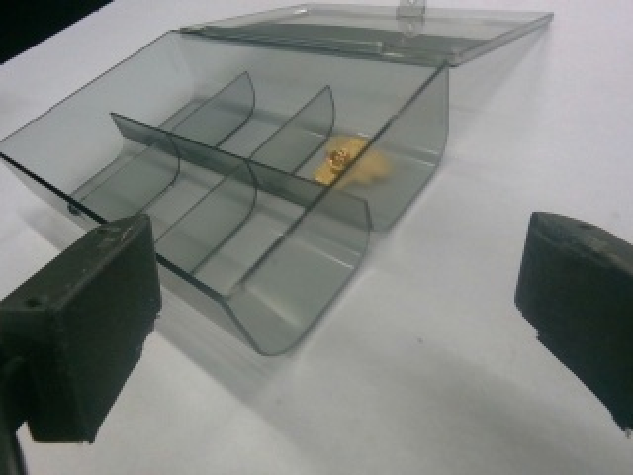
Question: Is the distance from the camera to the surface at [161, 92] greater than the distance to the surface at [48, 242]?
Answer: yes

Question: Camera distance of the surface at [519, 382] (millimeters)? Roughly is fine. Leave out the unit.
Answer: 122

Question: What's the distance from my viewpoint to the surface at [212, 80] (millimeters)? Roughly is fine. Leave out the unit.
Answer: 262

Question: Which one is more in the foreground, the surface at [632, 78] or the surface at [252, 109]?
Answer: surface at [632, 78]

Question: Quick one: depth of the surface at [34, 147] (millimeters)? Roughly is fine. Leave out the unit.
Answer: 216

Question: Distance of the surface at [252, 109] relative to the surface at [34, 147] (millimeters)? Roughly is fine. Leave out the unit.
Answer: 115

